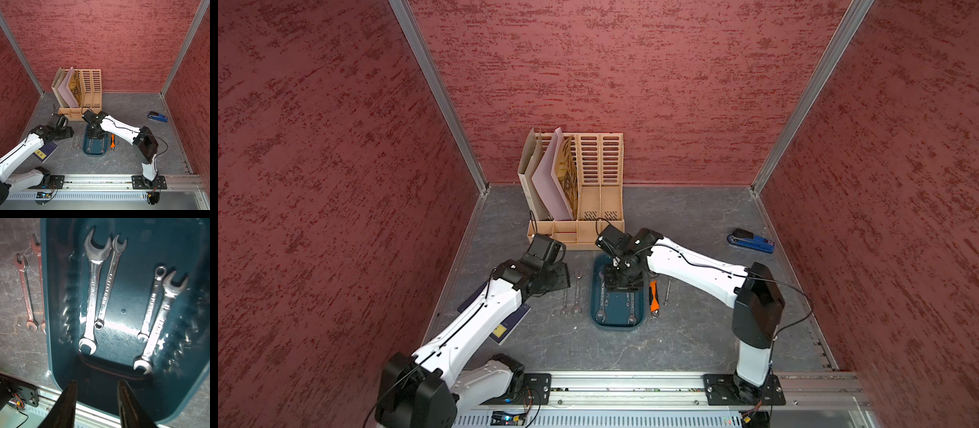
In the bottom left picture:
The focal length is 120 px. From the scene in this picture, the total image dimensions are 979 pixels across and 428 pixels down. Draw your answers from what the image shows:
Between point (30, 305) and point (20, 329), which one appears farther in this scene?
point (20, 329)

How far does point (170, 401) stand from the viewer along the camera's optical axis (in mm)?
149

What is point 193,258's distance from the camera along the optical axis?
0.438 ft

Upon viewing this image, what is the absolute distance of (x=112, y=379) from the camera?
0.688 ft

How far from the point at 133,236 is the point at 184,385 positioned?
16.3 cm

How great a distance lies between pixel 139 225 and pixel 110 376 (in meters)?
0.21

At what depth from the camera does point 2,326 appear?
0.24m

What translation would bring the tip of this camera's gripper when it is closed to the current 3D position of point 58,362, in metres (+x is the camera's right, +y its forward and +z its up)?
(-0.062, 0.074, -0.004)

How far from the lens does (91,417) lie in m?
0.29

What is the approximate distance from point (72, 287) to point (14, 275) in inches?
4.44

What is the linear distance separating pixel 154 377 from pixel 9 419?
20.52 inches

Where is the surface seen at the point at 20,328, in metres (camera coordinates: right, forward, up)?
(-0.176, 0.230, -0.010)

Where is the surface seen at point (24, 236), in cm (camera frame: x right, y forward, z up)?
(-11.7, 16.0, 11.7)

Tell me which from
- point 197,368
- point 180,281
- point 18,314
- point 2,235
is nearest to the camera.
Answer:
point 197,368

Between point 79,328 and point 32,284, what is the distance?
0.10 m

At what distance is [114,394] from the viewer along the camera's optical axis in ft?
0.62

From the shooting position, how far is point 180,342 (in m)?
0.15

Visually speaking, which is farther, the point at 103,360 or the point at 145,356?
the point at 103,360

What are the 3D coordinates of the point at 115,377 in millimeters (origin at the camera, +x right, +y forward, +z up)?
(17, 212, -90)

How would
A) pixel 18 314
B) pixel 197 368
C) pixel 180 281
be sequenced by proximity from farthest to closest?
1. pixel 18 314
2. pixel 180 281
3. pixel 197 368

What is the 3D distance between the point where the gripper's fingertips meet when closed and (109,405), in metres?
0.10

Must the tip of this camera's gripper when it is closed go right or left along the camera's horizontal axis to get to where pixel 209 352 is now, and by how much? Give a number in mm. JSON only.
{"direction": "right", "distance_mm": 98}

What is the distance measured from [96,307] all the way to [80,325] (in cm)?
4.1

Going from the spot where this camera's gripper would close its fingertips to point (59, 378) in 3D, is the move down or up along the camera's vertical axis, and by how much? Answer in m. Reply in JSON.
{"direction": "down", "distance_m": 0.028}

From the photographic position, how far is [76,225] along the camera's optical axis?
137 millimetres

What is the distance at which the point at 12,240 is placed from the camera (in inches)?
6.50

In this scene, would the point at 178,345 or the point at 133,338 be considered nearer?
the point at 178,345
